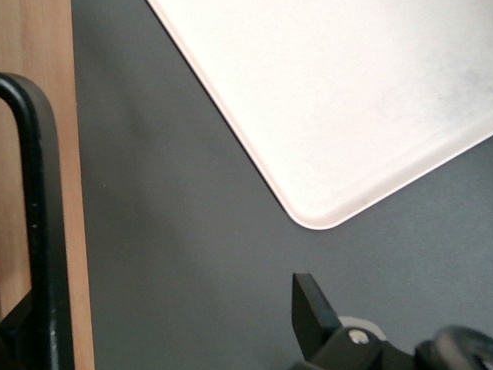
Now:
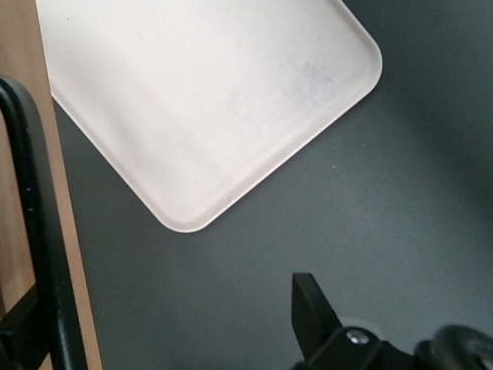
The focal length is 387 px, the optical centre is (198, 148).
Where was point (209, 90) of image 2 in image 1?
[360, 86]
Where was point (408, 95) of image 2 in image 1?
out of view
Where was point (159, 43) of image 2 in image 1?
[315, 31]
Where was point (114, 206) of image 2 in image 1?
[241, 193]
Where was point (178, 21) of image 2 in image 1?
[339, 10]
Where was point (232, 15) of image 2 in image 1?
[398, 10]
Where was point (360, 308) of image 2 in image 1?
[482, 330]
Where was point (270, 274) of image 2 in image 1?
[392, 282]
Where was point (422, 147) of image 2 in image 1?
out of view
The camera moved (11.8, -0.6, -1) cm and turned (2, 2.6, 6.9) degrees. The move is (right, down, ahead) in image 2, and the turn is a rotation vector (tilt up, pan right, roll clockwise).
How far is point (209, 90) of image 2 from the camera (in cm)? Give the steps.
Same point in image 1: (360, 86)
Lens distortion: small
With the camera's turn undone = (360, 86) rotated by (-2, -2.6, -6.9) degrees = (331, 83)
Shift in x = 331 - 209 = 122 px
Pixels from centre = 331 - 198 = 133 px
Depth = (focal length * move right - pixels from centre * move ahead) / shift = (387 * 11.8 - 133 * (-1)) / 122 = (4566.6 - (-133)) / 122 = 4699.6 / 122 = 38.5 cm
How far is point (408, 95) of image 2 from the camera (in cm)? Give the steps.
Same point in image 1: out of view, so can't triangulate
Depth by eye: about 37.1 cm
